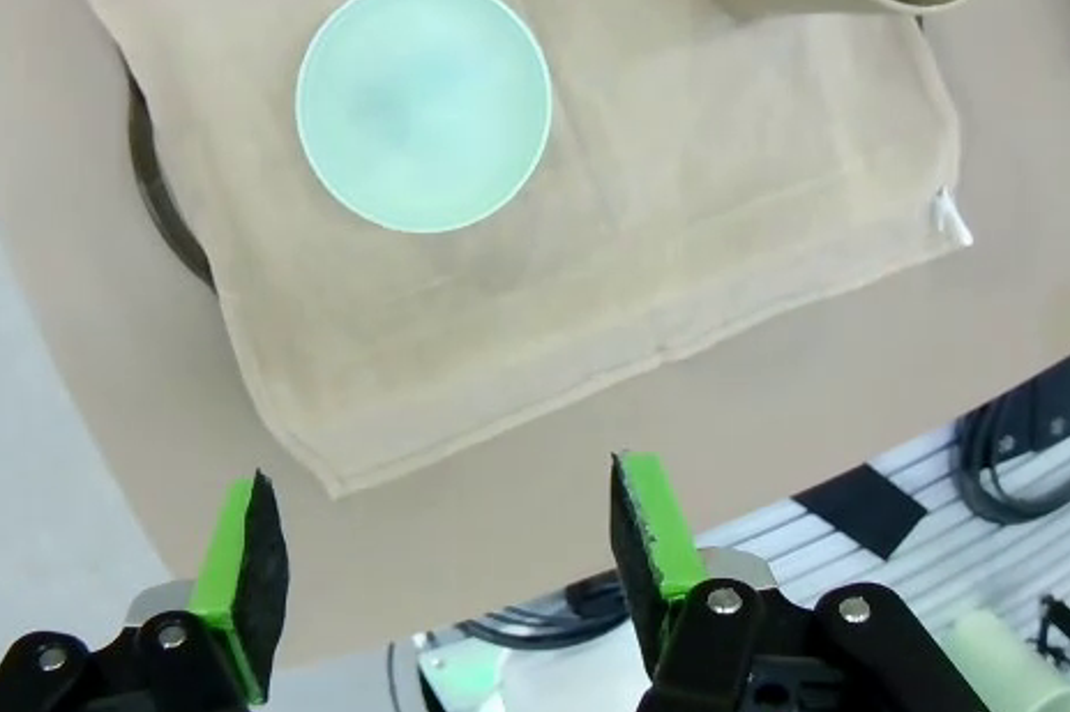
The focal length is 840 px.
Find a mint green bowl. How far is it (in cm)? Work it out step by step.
Location: (425, 79)
Opposite edges: (296, 103), (552, 103)
Size in the image = 552 - 296 = 256 px
Actual size ≈ 11.6 cm
Distance from the camera = focal length · actual size / size in the image = 840 · 11.6 / 256 = 38.1 cm
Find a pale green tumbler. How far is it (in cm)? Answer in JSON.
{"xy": [1029, 697], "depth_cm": 54.4}
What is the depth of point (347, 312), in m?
0.435
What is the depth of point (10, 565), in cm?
138.4
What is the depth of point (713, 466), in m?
0.474
